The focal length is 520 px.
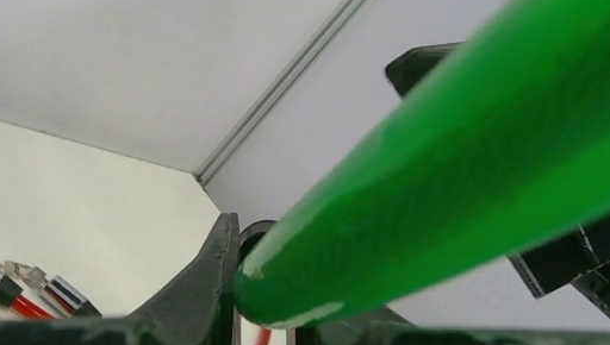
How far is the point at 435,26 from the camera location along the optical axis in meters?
0.965

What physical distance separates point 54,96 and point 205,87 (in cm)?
28.0

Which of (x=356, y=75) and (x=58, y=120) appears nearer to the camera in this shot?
(x=58, y=120)

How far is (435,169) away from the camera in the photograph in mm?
61

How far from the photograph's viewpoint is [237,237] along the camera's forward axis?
0.121m

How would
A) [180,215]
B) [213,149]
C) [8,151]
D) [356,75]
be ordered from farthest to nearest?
[213,149] → [356,75] → [180,215] → [8,151]

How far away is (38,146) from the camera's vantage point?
2.292ft

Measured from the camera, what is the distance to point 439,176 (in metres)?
0.061

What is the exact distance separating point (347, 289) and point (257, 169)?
1006mm

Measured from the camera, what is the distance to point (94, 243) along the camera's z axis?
0.619 m

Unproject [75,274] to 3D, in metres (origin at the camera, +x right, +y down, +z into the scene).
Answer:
(-0.251, 0.111, 0.550)

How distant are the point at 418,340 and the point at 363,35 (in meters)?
1.038

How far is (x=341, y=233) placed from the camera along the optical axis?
7.0 centimetres

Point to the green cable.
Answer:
(499, 108)

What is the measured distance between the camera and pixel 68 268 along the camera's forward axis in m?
0.548

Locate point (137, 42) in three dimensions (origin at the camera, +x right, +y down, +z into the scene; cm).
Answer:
(-25.9, -20.1, 77.3)

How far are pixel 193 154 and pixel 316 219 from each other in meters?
1.010

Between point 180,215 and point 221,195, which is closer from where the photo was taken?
point 180,215
